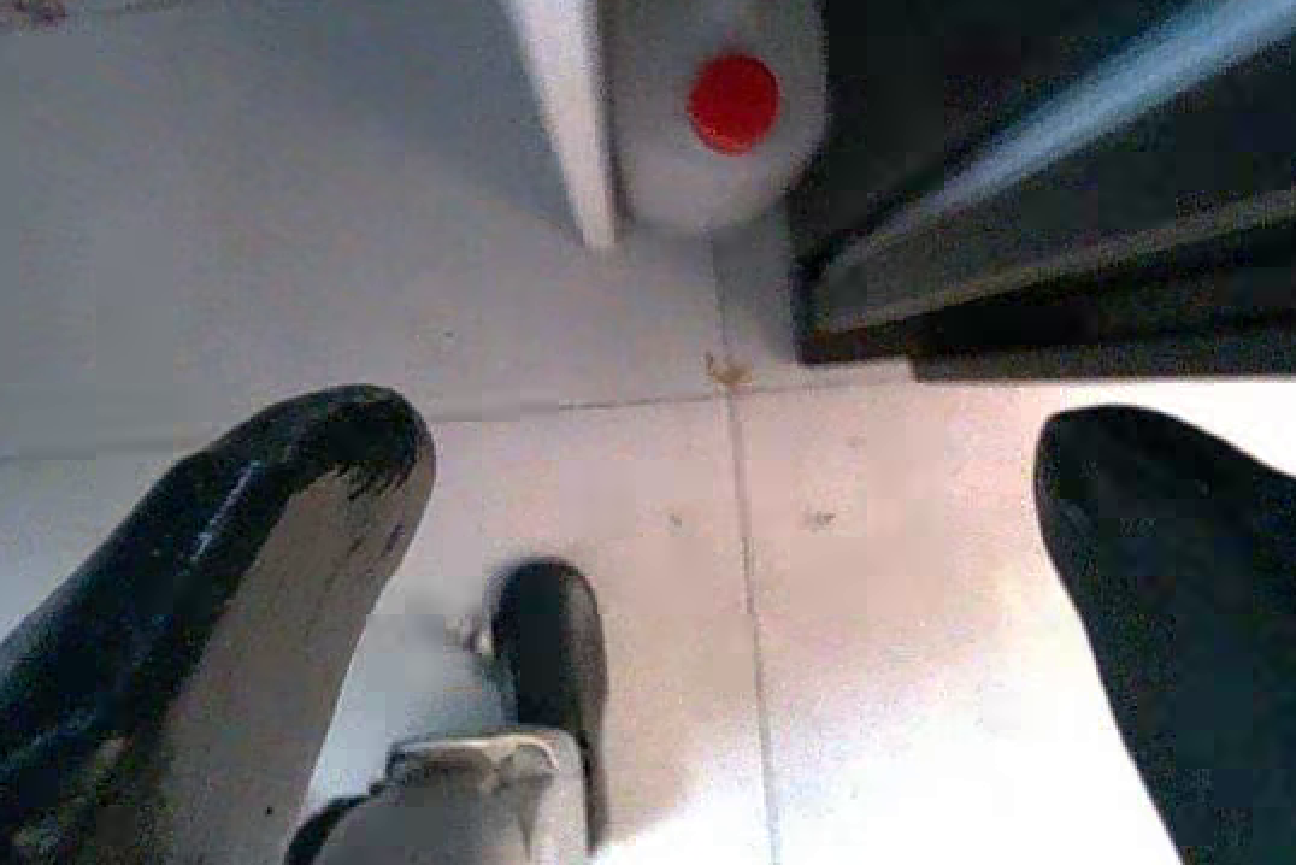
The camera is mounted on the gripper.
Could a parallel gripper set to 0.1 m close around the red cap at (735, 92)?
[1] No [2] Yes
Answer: 2
